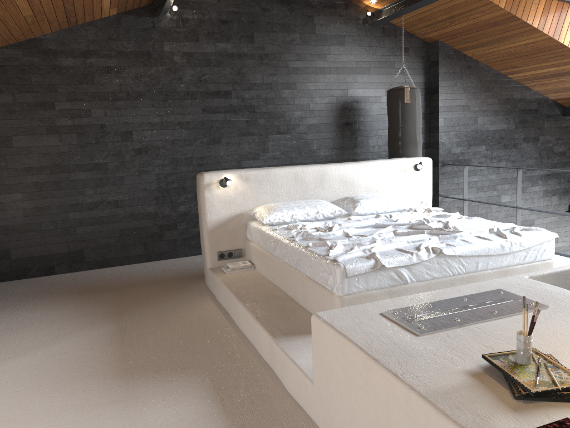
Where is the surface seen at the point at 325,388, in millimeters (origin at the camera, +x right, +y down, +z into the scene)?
(190, 815, 2293)

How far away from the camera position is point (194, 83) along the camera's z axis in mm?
5884

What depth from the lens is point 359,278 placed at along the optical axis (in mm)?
3054

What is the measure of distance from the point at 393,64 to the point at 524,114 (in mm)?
2341

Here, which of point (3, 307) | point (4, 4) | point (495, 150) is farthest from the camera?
point (495, 150)

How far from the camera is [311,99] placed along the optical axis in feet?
21.3

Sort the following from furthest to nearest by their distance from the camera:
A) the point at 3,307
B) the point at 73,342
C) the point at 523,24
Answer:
the point at 523,24 > the point at 3,307 > the point at 73,342

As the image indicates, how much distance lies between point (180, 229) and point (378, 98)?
325 centimetres

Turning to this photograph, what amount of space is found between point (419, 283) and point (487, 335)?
1208 mm

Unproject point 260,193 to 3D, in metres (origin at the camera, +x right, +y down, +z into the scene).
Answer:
(-0.24, -0.19, 4.83)

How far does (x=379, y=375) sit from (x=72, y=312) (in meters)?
3.32

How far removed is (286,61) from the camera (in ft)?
20.6

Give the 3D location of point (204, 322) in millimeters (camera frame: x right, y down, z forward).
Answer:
(-633, 864, 3882)

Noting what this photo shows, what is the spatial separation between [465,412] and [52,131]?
5171 millimetres

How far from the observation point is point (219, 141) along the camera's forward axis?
239 inches

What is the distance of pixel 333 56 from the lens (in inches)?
257

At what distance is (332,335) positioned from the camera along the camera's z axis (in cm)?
217

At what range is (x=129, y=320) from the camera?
4.03 metres

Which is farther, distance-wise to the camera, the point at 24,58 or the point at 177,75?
the point at 177,75

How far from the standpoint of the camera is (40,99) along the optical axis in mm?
5283

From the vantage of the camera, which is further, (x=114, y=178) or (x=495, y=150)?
(x=495, y=150)

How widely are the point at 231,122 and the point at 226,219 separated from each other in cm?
182

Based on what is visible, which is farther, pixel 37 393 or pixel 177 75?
pixel 177 75
